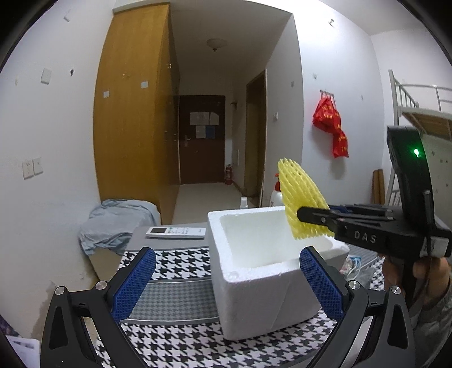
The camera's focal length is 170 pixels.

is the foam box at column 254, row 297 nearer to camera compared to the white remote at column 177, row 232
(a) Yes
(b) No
a
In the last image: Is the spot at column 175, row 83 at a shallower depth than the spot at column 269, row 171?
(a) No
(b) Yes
a
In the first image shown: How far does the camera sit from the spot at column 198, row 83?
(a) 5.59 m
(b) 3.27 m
b
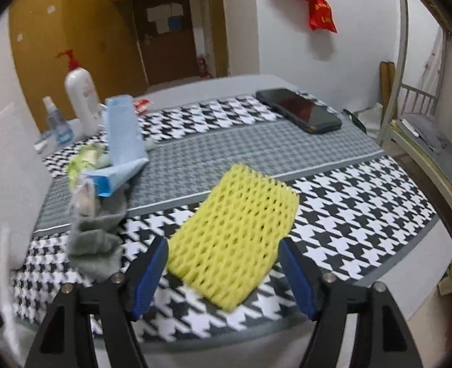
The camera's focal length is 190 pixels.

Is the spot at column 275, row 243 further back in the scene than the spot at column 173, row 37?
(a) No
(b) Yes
a
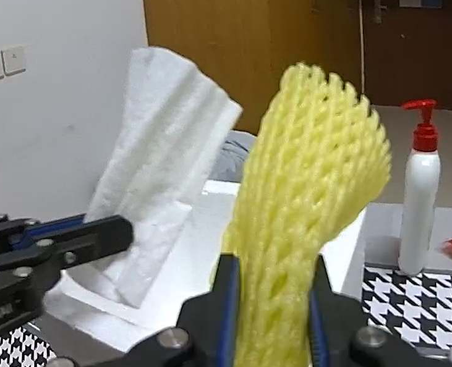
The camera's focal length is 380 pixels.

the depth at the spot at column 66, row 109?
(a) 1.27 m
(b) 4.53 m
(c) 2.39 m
a
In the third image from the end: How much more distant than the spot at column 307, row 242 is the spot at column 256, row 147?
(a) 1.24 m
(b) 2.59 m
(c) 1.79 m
b
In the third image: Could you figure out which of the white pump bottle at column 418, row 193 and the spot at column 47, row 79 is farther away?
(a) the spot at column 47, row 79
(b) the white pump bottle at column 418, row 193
a
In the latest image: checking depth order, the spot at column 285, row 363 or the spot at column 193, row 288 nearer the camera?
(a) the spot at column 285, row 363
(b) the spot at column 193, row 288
a
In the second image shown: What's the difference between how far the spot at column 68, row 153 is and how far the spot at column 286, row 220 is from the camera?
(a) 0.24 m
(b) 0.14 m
b
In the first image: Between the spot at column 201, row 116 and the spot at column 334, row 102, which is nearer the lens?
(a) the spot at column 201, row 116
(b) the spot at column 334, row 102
b
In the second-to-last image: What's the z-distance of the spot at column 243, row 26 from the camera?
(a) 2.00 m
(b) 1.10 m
b
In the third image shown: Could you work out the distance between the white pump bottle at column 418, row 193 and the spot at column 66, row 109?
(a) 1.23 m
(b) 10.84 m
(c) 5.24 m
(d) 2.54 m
a
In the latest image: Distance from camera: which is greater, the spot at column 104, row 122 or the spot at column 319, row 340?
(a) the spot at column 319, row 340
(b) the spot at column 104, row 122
b
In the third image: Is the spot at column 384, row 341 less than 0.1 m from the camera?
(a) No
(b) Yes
b
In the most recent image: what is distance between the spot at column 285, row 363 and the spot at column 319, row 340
0.02 m
